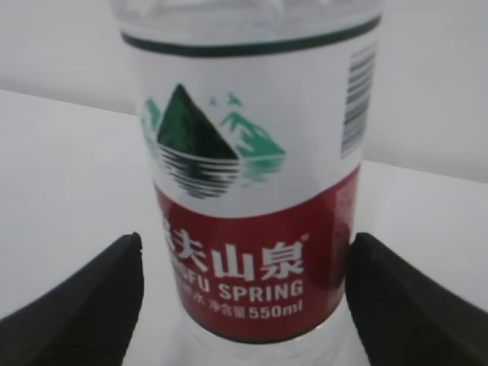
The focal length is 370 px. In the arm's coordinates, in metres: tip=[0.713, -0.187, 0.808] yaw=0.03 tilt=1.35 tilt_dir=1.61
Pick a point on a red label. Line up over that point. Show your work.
Red label: pixel (244, 275)
Where the gripper would land: (246, 342)
Error right in the image ~ 0.000 m
Error up in the image ~ -0.018 m (measured in the arm's xy plane; from this camera angle, the point appears above the landing spot)
Image right, in the arm's axes = (cos(yaw), sin(yaw)) = (cos(0.03), sin(0.03)) = (1.000, 0.030)
Image up, in the arm's axes = (-sin(yaw), cos(yaw)) = (-0.030, 1.000)
Move = error right * image right + error up * image up = 0.000 * (1.000, 0.030) + (-0.018) * (-0.030, 1.000) = (0.001, -0.018) m
New position = tip + move = (0.713, -0.187) + (0.001, -0.018) = (0.714, -0.205) m
Length of the move = sqrt(0.001**2 + (-0.018)**2) = 0.018 m
Already lined up (within 0.02 m)? 0.018 < 0.02, so yes
